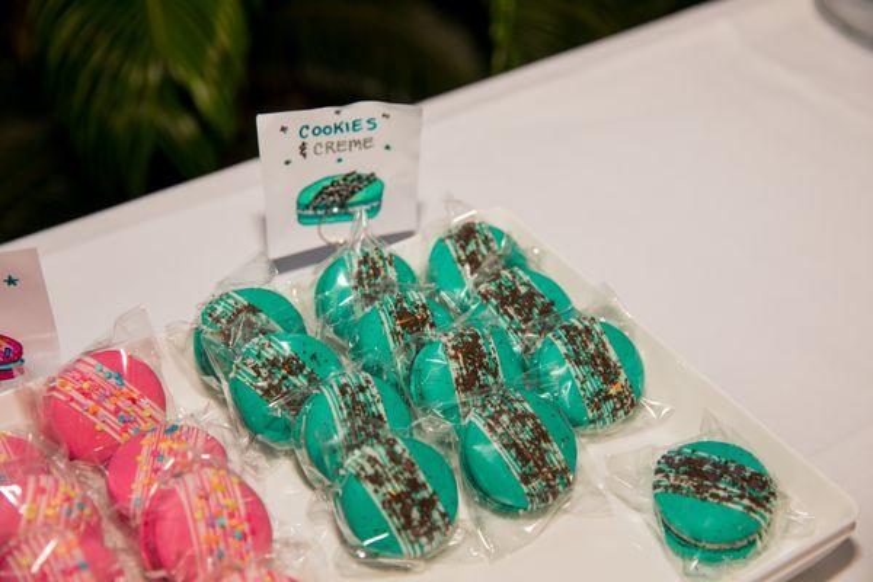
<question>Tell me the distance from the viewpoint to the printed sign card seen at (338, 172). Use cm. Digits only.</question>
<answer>63.1</answer>
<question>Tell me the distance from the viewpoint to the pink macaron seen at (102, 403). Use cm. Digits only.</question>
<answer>53.9</answer>
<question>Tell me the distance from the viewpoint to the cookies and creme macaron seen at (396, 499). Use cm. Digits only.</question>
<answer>50.8</answer>
